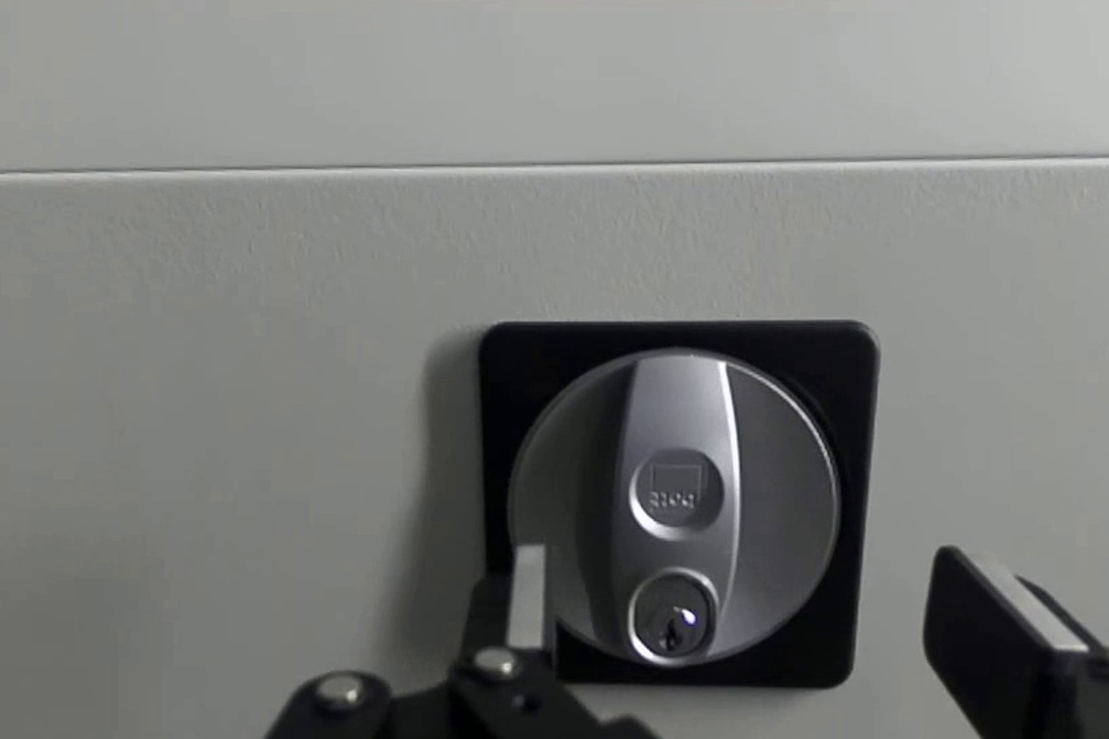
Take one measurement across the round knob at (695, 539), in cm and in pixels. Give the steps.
Real size ~ 7.8 cm
Opposite edges: (602, 365), (752, 645)
Size in pixels = sqrt((752 - 602)**2 + (645 - 365)**2) = 318 px
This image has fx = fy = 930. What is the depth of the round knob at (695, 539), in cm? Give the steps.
Distance from the camera = focal length * real size / size in pixels = 930 * 7.8 / 318 = 22.8 cm
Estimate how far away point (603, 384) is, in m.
0.219
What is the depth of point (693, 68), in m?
0.237
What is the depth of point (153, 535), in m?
0.245
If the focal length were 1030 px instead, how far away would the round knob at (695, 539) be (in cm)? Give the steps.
Distance from the camera = focal length * real size / size in pixels = 1030 * 7.8 / 318 = 25.3 cm
